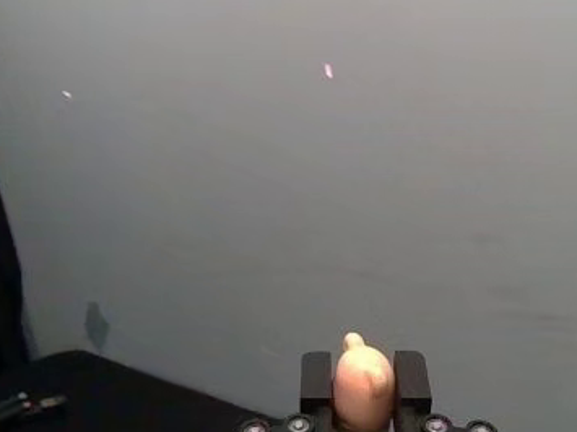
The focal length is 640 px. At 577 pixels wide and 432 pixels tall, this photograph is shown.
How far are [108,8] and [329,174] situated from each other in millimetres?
344

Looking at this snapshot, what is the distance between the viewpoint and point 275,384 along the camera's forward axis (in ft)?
2.264

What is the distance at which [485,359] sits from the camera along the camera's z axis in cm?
50.8

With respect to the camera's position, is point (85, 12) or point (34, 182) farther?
point (34, 182)

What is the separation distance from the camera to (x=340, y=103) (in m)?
0.534

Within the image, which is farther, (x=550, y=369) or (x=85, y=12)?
(x=85, y=12)

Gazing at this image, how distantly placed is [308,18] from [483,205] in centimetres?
21.5

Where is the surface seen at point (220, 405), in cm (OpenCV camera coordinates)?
(-7.6, 21.2, 74.3)

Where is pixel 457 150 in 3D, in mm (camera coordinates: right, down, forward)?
(127, -50, 473)

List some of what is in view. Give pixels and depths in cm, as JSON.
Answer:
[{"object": "stirring spoon", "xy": [363, 393], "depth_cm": 15.1}]

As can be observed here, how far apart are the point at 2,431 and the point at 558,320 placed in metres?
0.414

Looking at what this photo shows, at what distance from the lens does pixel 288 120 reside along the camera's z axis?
1.901ft

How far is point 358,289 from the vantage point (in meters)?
0.577

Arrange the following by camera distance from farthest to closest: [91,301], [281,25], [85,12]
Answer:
1. [91,301]
2. [85,12]
3. [281,25]

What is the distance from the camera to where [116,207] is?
81.0cm

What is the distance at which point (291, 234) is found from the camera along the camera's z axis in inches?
24.20

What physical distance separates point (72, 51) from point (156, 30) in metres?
0.170

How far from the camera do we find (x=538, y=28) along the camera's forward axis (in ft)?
1.340
